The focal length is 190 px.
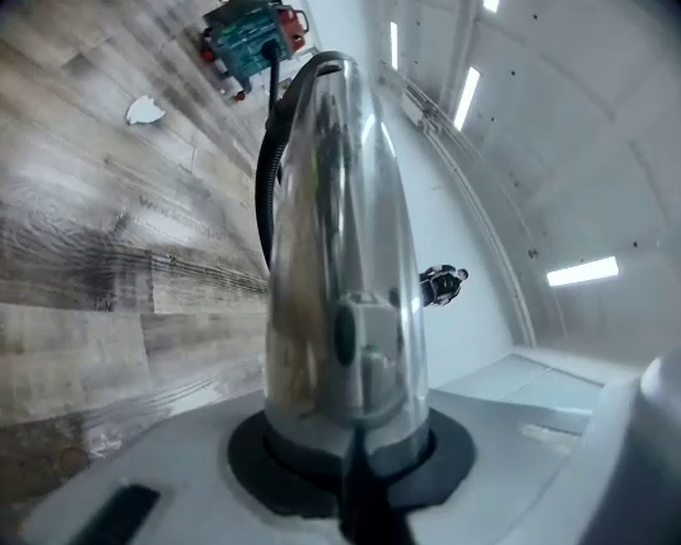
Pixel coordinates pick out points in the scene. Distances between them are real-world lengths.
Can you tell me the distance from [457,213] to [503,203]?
0.958 m

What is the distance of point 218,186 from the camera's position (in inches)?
16.66

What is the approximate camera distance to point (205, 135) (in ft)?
1.358

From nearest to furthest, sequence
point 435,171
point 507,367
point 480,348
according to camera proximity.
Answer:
1. point 507,367
2. point 480,348
3. point 435,171

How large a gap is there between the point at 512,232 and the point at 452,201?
138.3 centimetres

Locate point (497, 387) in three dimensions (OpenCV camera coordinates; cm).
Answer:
(237.2, 169.0, 213.9)

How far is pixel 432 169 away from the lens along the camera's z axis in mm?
3965

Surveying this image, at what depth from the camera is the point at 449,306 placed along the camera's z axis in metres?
3.397

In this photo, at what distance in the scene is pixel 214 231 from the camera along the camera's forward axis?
0.365 meters

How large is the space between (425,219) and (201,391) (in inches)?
168.58

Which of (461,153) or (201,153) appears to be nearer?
(201,153)

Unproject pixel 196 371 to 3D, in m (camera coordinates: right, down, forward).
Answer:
(-0.201, 0.135, 0.211)

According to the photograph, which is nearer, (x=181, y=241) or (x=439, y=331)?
(x=181, y=241)

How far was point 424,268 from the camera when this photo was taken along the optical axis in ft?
11.868

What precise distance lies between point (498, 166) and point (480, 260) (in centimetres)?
203.1

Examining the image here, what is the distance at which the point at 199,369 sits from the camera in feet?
0.709

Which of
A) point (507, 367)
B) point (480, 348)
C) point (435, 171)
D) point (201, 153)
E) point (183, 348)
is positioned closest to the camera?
point (183, 348)

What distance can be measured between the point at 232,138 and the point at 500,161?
465.4 cm

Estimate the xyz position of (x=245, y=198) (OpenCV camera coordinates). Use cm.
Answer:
(-29.5, -23.5, 55.0)

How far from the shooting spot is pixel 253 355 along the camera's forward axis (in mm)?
341

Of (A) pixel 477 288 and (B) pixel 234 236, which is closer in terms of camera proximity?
(B) pixel 234 236

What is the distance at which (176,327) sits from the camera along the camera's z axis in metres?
0.210

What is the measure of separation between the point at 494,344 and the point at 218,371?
4506 millimetres
